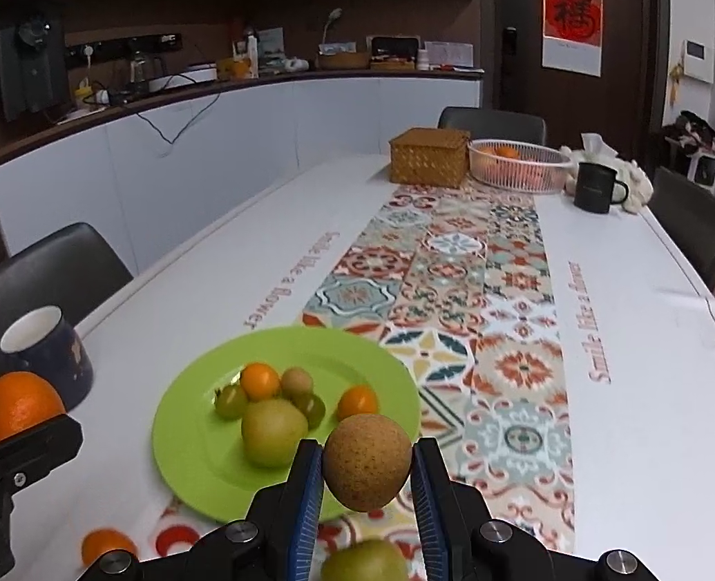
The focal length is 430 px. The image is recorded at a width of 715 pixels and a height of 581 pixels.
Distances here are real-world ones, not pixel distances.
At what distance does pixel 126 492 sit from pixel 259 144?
1686mm

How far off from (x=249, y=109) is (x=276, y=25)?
34.44 inches

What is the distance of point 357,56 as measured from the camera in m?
1.891

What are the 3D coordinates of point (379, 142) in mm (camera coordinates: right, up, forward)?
(103, 720, 1984)

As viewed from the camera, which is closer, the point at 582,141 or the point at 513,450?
the point at 513,450

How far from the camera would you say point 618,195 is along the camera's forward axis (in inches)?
30.94

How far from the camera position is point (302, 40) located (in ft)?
6.795

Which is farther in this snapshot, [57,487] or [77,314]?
[77,314]

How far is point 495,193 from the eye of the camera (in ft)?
2.891

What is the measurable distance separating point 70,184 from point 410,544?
3.676 ft

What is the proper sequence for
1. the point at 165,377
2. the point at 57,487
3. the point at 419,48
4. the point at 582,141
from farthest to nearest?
the point at 582,141 → the point at 419,48 → the point at 165,377 → the point at 57,487

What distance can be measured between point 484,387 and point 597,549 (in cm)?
18.1

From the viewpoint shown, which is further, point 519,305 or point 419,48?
point 419,48

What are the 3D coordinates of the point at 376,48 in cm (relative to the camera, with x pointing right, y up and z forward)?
(8.8, 125.6, 194.5)

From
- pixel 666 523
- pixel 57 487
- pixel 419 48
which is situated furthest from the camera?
pixel 419 48

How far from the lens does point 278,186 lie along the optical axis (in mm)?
957

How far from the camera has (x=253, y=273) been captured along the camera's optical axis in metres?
0.584

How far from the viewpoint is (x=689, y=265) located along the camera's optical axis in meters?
0.593

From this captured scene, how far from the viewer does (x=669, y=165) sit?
170.4 cm

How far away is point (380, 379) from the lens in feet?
1.179

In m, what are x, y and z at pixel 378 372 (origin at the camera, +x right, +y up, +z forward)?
(0.019, -0.071, 0.367)

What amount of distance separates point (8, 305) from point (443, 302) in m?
0.581

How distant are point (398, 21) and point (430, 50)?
0.237 metres
